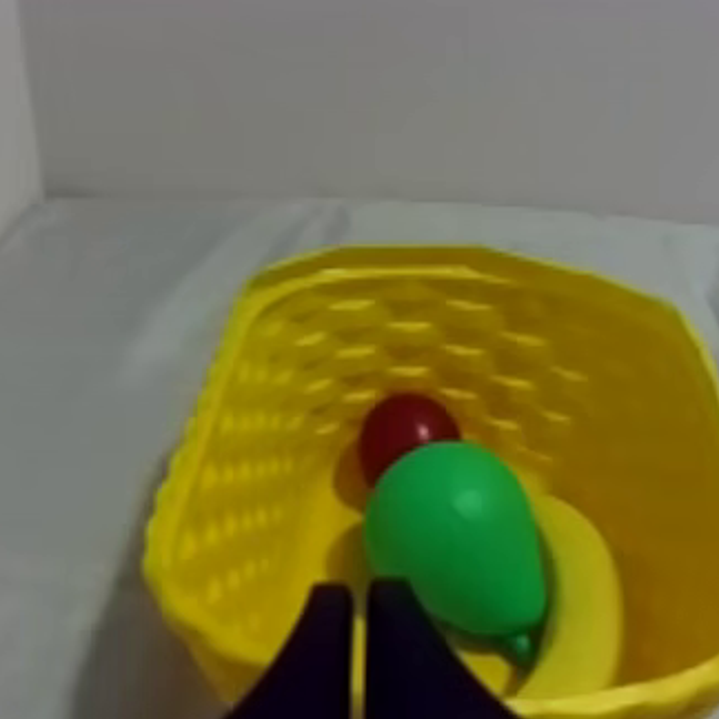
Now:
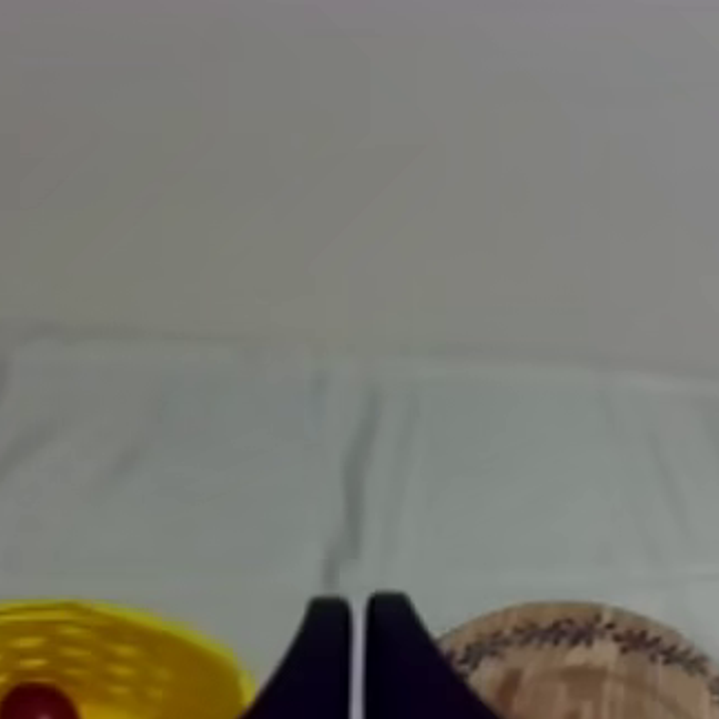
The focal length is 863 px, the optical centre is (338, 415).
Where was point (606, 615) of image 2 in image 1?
out of view
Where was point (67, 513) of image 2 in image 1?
hidden
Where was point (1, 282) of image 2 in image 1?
[342, 146]
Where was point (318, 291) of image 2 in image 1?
[659, 149]
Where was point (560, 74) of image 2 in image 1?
out of view
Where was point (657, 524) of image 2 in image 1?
out of view
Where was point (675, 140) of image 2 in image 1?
out of view
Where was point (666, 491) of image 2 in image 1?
out of view
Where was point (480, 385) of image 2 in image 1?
out of view
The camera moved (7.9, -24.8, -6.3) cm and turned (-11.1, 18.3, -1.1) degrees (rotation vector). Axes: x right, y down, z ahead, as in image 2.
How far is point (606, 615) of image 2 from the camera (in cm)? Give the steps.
In image 1: out of view, so can't triangulate
Depth by eye ≈ 64.2 cm
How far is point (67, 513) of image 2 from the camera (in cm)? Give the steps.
In image 1: hidden, so can't triangulate
Depth by eye ≈ 61.2 cm
